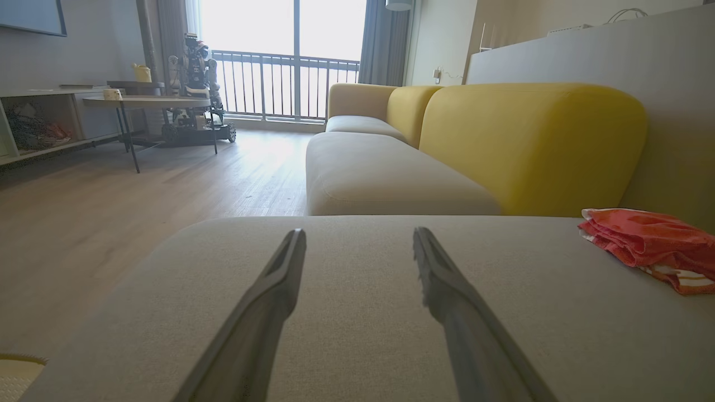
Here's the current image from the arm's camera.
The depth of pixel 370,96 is 2.863 m.
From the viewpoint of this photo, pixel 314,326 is 0.281 m away.
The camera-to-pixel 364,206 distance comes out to 0.756 m.
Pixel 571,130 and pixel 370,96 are 2.355 m apart.
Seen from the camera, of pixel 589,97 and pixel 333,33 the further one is pixel 333,33.
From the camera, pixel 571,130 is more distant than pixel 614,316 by 0.400 m.
